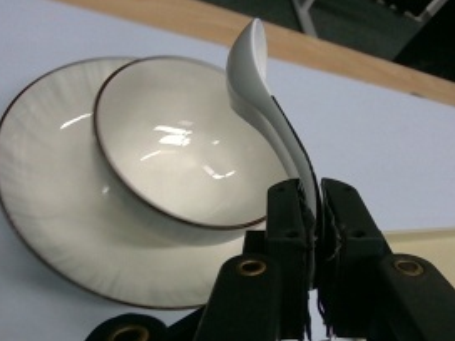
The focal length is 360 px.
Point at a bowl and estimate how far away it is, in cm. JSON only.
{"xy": [196, 162], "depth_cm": 24.8}
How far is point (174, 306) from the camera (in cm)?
18.9
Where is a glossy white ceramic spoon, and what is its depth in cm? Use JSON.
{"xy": [253, 102], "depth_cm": 11.7}
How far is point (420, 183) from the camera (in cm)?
41.7
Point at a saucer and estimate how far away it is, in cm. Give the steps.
Location: (66, 199)
Opposite edges: (35, 81), (176, 307)
Span in pixels = √((176 - 35)² + (307 - 81)²) = 266 px
Real span ≈ 15.6 cm
Depth = focal length × real span / span in pixels = 360 × 15.6 / 266 = 21.1 cm
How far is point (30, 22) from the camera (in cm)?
27.0
